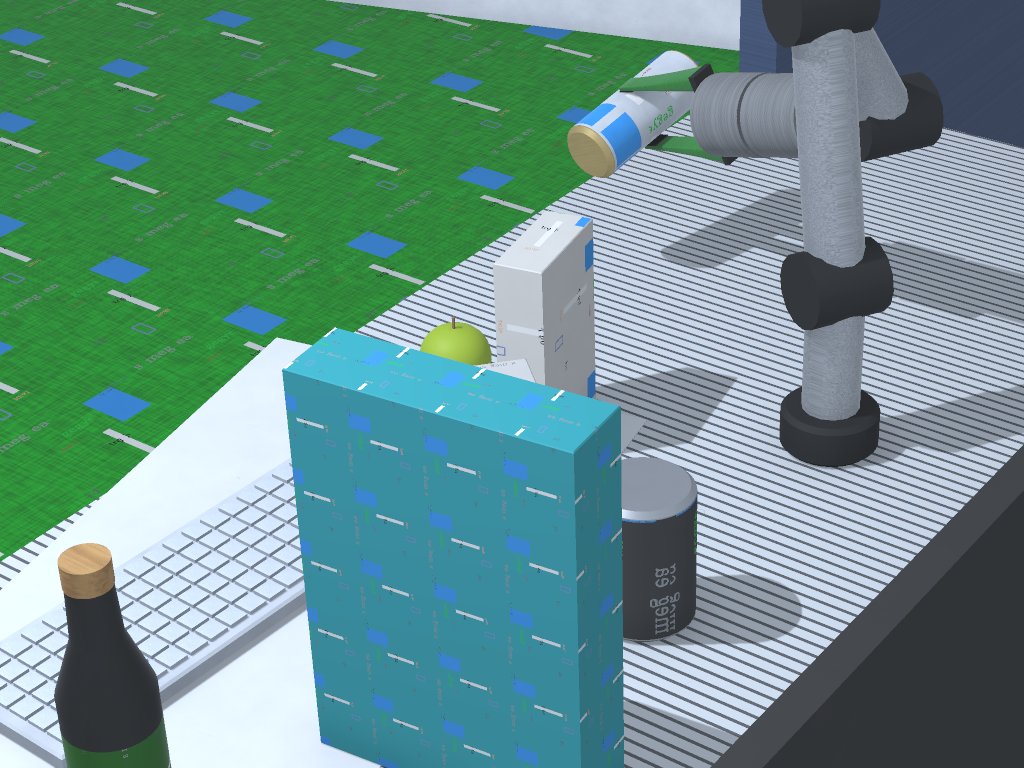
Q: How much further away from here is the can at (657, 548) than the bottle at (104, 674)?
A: 0.23 m
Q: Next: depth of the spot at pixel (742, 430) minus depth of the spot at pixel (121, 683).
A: 0.49 m
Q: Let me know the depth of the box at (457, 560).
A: 1.28 m
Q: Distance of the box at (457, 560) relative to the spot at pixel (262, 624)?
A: 0.29 m
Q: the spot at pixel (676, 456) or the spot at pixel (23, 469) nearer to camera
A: The spot at pixel (676, 456)
